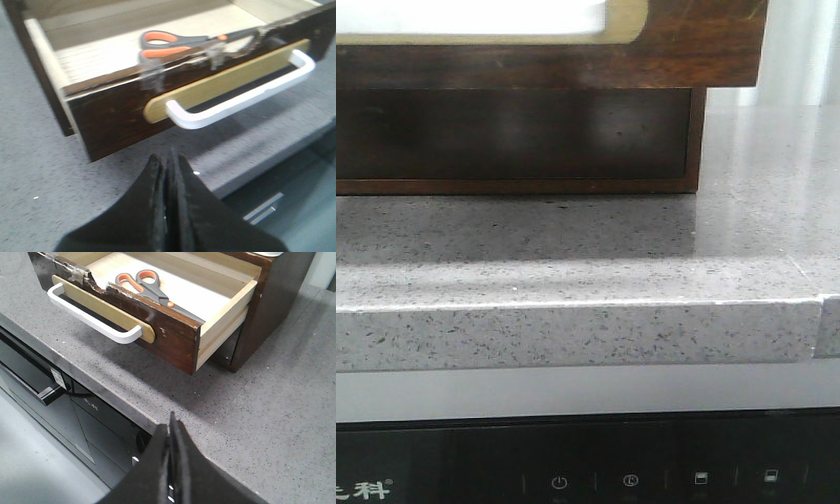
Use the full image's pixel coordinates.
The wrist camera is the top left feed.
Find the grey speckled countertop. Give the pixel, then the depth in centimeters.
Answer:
[41,174], 34.5 centimeters

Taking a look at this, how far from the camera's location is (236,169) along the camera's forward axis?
34.6cm

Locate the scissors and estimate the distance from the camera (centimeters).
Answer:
[179,44], 32.7 centimeters

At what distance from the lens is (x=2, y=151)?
0.37 metres

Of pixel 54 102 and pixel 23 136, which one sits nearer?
pixel 54 102

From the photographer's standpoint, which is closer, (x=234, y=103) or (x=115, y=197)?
(x=234, y=103)

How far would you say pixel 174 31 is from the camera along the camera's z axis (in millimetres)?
368

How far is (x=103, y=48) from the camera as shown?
337mm

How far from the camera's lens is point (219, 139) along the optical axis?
0.38 metres

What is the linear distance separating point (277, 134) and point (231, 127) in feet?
0.22

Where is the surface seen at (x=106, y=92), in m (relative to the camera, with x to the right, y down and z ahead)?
(-0.043, -0.016, 0.181)

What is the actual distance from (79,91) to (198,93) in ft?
0.34

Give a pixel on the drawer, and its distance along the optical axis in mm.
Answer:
(110, 112), 196 mm

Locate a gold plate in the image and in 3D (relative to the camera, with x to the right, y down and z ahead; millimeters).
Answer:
[226,79], at (53, -32, 237)

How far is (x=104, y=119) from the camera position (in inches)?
7.74

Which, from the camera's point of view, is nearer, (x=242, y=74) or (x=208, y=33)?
(x=242, y=74)

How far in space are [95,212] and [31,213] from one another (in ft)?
0.25

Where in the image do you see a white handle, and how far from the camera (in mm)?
[236,99], 221 mm

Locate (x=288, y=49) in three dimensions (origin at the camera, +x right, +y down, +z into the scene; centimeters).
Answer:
(12.0, -6.5, 26.0)

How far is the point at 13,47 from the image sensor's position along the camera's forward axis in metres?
0.59

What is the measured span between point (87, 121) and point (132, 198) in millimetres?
121

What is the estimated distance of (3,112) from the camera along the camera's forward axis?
1.424 ft
